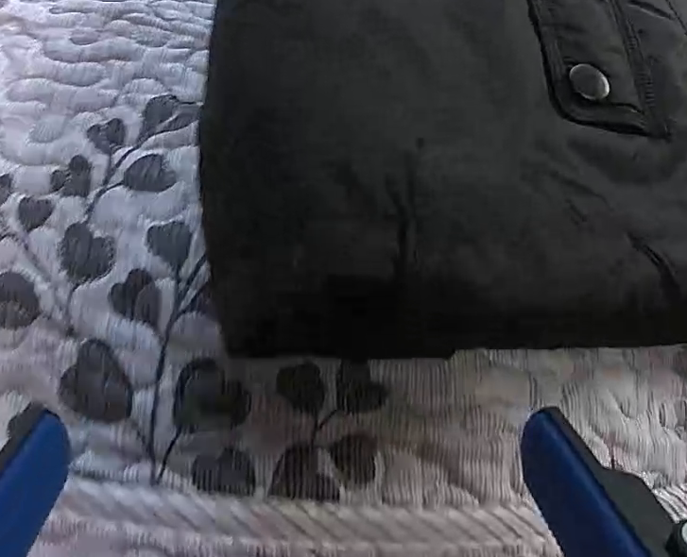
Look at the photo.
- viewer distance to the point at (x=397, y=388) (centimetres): 22
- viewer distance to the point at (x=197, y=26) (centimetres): 28
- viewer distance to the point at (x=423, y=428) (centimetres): 21
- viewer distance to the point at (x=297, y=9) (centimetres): 19
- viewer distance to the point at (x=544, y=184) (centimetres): 18
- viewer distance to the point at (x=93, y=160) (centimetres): 22
